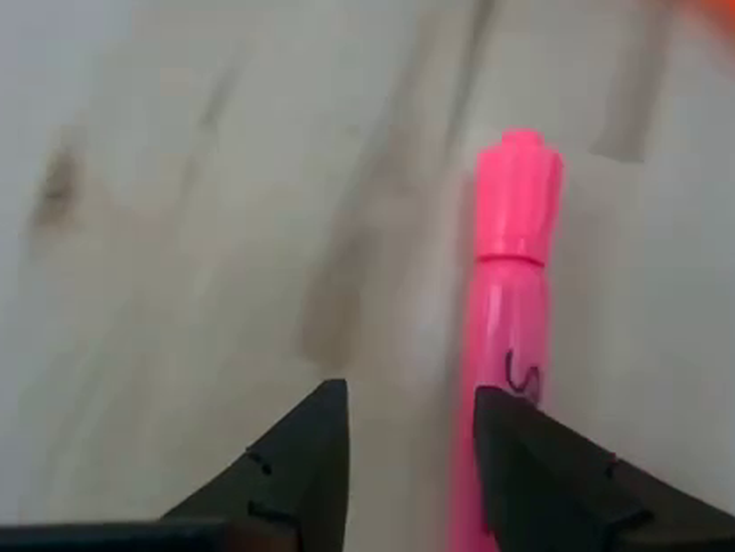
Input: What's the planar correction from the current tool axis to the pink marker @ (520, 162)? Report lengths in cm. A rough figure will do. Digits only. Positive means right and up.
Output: [2, 4]
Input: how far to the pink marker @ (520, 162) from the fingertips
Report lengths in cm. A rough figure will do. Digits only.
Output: 6
